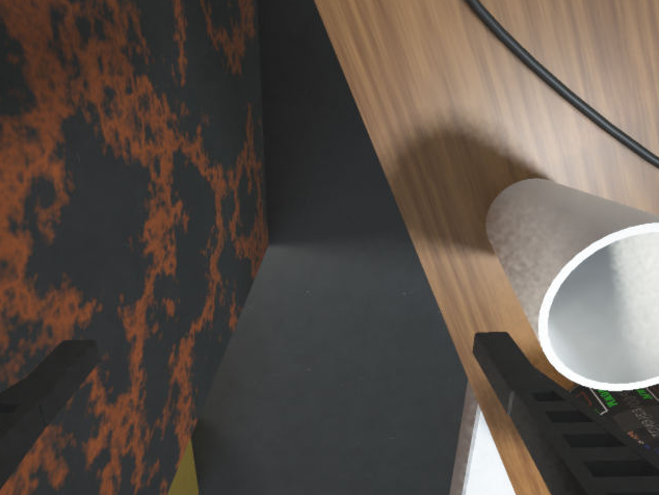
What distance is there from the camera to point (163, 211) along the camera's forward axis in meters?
0.51

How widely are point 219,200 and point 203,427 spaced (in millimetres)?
1082

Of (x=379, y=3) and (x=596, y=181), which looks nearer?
(x=379, y=3)

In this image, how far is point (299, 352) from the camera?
55.11 inches

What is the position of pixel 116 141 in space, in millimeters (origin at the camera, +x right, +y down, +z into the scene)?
(-191, -95, 400)

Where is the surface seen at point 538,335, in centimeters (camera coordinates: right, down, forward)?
(7.5, 3.1, 15.9)

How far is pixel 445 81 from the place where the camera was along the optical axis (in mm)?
218

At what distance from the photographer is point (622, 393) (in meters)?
0.26

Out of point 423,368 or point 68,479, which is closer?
point 68,479

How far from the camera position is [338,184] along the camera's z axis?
118.9 cm

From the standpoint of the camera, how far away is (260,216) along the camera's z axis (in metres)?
1.13

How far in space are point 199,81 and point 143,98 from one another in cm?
19.0

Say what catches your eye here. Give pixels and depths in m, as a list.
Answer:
- cup (598,294): 0.206 m

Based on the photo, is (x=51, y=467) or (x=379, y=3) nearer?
(x=379, y=3)

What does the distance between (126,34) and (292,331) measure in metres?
1.06

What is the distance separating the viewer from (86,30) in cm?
35.0

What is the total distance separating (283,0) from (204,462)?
149.2 cm

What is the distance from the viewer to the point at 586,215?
16.3cm
